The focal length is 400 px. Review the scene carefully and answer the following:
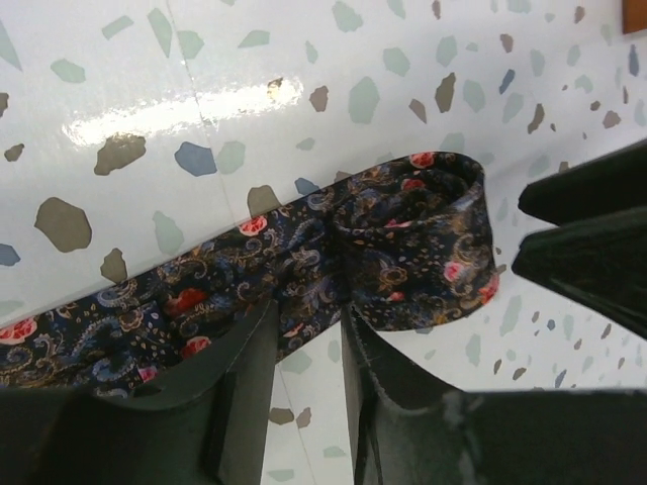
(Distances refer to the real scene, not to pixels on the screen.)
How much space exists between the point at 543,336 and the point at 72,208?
0.935 ft

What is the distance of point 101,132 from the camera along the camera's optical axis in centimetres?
13.3

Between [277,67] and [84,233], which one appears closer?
[84,233]

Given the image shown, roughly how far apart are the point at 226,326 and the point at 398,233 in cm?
7.3

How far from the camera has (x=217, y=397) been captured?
0.234 ft

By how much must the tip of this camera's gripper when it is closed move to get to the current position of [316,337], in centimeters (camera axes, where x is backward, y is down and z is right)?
(-3.7, 1.9, 0.2)

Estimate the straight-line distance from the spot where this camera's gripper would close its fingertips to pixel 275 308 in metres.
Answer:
0.013

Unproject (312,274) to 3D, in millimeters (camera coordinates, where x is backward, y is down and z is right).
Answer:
(-168, 12, -7)

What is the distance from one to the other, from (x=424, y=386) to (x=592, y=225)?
8.0 cm

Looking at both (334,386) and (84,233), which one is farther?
(334,386)

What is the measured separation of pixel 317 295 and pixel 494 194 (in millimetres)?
125

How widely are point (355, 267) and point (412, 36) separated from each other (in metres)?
0.114

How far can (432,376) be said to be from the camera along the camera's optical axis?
82mm

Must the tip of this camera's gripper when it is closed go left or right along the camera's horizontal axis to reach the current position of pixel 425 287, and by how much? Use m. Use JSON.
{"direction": "right", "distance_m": 0.044}

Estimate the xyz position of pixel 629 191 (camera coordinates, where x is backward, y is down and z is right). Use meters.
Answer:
(-0.155, -0.022, 0.119)

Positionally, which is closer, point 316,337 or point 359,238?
point 359,238

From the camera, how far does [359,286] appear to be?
16.2 centimetres

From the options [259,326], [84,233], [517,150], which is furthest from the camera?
[517,150]

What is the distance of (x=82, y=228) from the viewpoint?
134 millimetres

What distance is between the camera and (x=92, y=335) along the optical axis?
0.438 feet

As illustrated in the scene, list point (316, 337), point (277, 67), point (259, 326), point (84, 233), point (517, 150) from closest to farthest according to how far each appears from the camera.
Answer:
point (259, 326), point (84, 233), point (277, 67), point (316, 337), point (517, 150)

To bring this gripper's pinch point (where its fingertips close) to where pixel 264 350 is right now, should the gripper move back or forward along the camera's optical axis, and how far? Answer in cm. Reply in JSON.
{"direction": "back", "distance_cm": 2.8}

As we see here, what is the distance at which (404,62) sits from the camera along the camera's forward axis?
0.606 ft

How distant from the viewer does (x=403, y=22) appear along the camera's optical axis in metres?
0.181

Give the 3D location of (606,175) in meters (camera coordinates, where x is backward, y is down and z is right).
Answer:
(-0.156, -0.028, 0.110)

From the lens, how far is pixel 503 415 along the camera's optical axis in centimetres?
3.3

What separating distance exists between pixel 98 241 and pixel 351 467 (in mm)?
167
